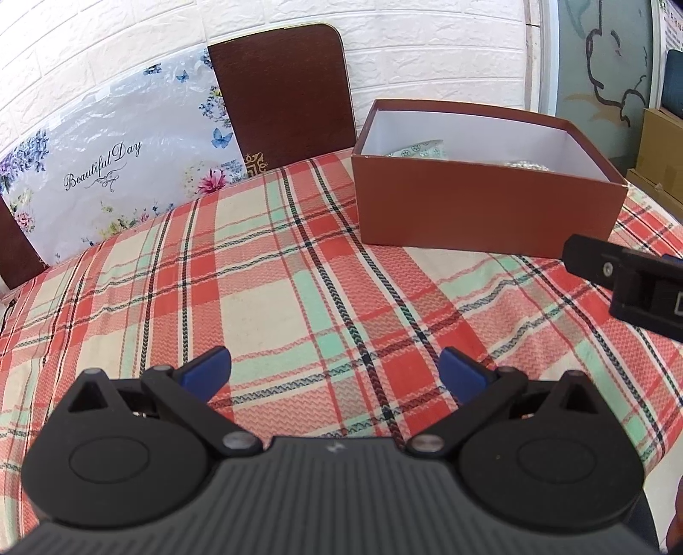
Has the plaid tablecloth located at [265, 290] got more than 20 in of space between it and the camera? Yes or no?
No.

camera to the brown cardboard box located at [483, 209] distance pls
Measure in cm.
26.4

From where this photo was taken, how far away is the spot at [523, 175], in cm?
22.4

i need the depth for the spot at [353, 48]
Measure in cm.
44.4

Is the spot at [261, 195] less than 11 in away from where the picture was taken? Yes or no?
No.

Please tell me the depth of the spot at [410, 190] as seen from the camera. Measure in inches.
10.6

